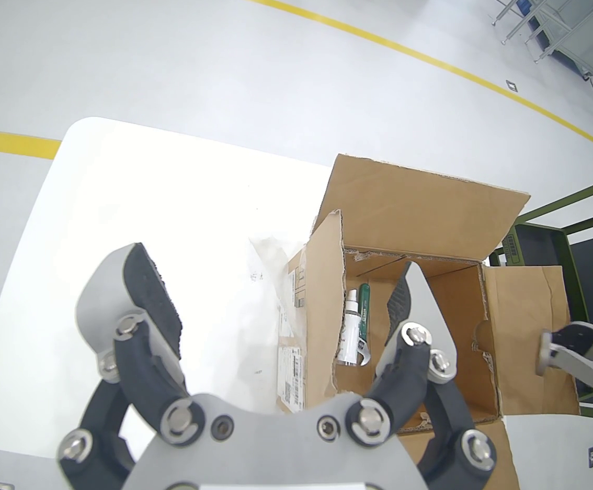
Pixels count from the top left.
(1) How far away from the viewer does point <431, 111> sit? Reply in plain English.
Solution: Roughly 1.81 m.
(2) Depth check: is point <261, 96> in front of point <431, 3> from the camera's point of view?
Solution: Yes.
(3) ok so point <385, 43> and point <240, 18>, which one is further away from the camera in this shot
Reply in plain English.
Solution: Point <385, 43> lies farther out.
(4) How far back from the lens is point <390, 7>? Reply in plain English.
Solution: Estimated at 2.11 m.
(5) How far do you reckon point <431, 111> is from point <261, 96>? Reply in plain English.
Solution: 1.23 m or so.
